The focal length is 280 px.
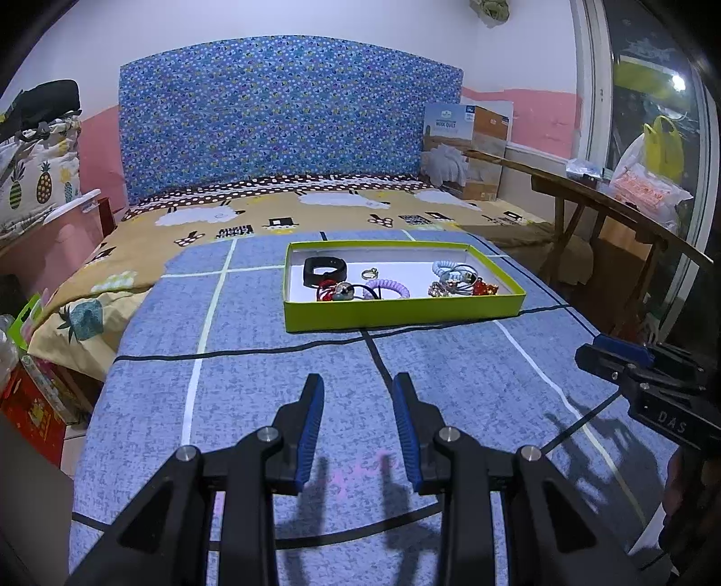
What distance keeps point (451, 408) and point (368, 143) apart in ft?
4.982

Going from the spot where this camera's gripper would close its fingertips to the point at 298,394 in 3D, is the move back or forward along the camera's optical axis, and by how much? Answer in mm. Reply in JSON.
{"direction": "forward", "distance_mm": 68}

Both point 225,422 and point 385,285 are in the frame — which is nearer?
point 225,422

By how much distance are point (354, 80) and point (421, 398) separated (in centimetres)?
156.0

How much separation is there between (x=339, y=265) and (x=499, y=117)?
4.579 ft

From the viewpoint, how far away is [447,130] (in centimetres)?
118.7

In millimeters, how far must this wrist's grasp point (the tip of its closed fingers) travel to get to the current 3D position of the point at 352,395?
79

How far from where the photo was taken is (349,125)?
1.244 metres

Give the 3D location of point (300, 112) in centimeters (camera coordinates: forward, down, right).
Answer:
(112.1, -99.9, -28.2)

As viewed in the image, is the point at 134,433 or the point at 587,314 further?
the point at 587,314

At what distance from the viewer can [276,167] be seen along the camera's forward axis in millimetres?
1256

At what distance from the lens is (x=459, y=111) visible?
3.491 feet

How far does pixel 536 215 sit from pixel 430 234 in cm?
109.6

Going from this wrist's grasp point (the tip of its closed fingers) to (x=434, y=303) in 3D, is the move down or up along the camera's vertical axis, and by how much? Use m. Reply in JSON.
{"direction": "up", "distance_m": 0.041}

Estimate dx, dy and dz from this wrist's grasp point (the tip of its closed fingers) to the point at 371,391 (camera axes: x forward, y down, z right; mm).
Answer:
(77, 29, 12)

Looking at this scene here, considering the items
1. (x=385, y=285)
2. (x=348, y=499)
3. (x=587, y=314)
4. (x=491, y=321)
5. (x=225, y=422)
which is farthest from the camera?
(x=587, y=314)

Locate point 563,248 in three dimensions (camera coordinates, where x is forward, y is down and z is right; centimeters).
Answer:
(75.3, -21.5, 72.2)

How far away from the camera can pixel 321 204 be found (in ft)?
3.086

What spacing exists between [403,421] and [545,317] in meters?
0.323

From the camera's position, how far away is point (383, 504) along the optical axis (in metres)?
0.132

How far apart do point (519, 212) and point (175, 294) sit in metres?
1.460

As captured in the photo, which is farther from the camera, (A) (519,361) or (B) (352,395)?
(A) (519,361)

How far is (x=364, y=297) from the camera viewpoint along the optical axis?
1.026 feet

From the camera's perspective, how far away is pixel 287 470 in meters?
0.065

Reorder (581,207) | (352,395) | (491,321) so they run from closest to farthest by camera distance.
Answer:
(352,395), (491,321), (581,207)

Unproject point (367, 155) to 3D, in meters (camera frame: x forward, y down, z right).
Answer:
(1.381, -0.863, 0.058)

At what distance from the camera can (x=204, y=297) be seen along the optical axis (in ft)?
0.978
